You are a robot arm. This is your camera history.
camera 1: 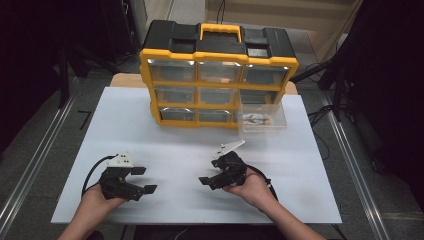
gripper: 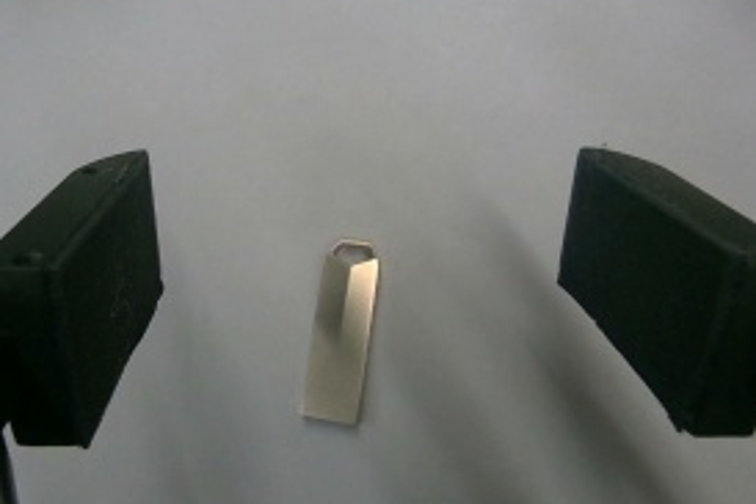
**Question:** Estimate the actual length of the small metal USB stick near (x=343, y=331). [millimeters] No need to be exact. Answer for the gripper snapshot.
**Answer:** 39 mm

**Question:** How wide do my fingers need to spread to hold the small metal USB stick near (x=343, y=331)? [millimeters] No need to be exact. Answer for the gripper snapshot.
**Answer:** 12 mm

